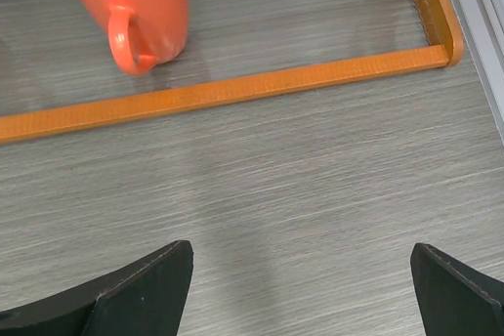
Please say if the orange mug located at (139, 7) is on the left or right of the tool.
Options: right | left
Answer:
left
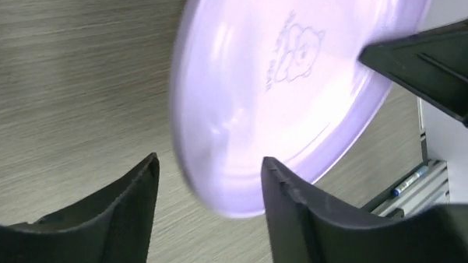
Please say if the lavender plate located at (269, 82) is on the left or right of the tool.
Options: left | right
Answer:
right
